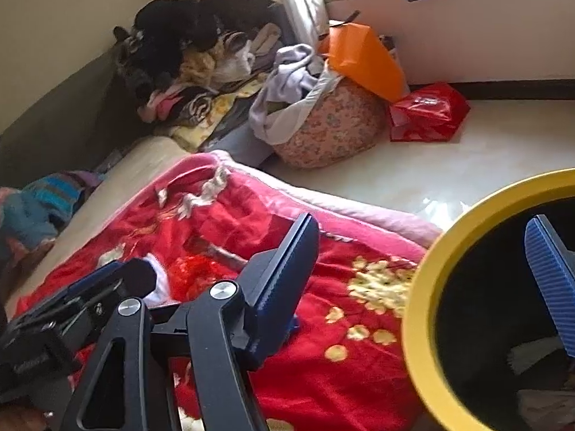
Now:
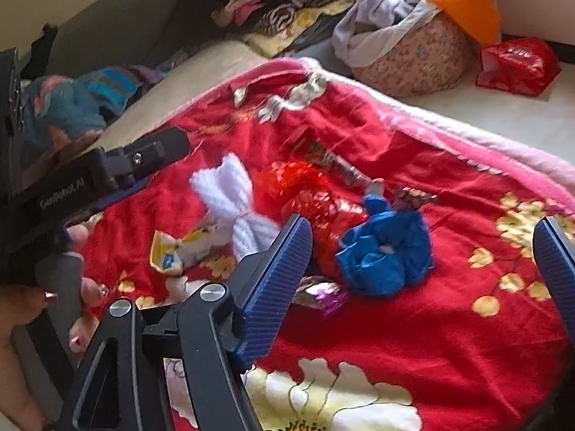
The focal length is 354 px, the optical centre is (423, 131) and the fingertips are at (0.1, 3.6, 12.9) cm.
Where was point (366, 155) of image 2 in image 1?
[252, 240]
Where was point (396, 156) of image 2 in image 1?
[274, 237]
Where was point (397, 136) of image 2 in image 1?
[274, 220]
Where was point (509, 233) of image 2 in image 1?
[355, 291]
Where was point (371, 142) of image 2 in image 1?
[256, 228]
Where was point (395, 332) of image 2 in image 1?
[272, 379]
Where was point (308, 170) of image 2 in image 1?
[202, 261]
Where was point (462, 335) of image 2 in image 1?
[319, 377]
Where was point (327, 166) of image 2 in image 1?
[214, 256]
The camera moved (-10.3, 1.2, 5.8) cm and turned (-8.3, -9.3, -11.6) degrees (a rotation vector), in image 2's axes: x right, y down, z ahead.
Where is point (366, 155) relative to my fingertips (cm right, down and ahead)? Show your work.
Same point in image 1: (252, 240)
Lens distortion: too large to triangulate
Depth by eye ~ 37.6 cm
Right of the camera = (x - centre x) * depth / focal length = (366 - 423) * 37.6 / 354 = -6.1 cm
Down from the camera = (y - centre y) * depth / focal length = (155 - 131) * 37.6 / 354 = 2.5 cm
From the fingertips = (right, down, depth) - fingertips = (-6.1, 2.5, 37.6) - (0.1, 3.6, 12.9) = (-6.2, -1.1, 24.7) cm
Between the fingers? no
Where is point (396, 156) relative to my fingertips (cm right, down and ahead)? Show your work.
Same point in image 1: (274, 237)
Lens distortion: too large to triangulate
Depth by eye ~ 37.2 cm
Right of the camera = (x - centre x) * depth / focal length = (396 - 423) * 37.2 / 354 = -2.8 cm
Down from the camera = (y - centre y) * depth / focal length = (156 - 131) * 37.2 / 354 = 2.6 cm
From the fingertips = (right, down, depth) - fingertips = (-2.8, 2.6, 37.2) - (0.1, 3.6, 12.9) = (-2.9, -1.0, 24.3) cm
Between the fingers? no
